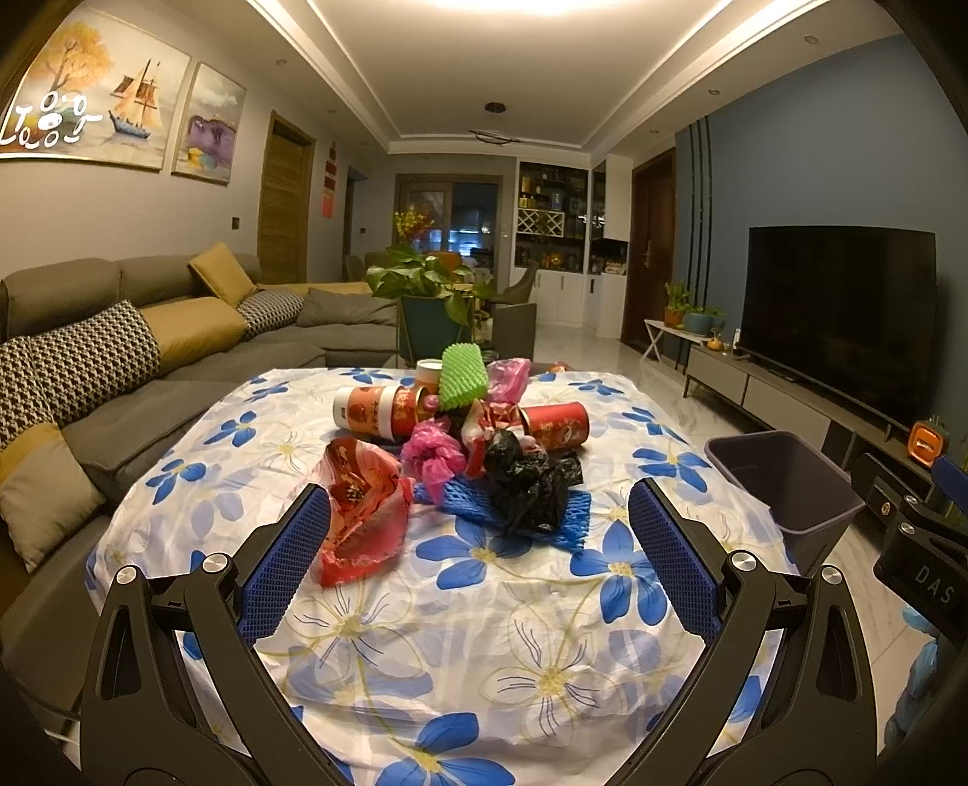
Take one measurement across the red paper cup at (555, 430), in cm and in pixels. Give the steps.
Physical size ≈ 5.2 cm
Endpoints: (553, 404), (558, 449)
Size in the image = √((558 - 553)² + (449 - 404)²) = 45 px
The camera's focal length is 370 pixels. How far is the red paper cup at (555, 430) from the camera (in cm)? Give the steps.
Depth = focal length · physical size / size in the image = 370 · 5.2 / 45 = 42.8 cm
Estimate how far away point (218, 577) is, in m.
0.056
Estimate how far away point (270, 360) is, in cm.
135.7
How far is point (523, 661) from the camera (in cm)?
20.0
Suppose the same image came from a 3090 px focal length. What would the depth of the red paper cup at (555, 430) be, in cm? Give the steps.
Depth = focal length · physical size / size in the image = 3090 · 5.2 / 45 = 357.1 cm
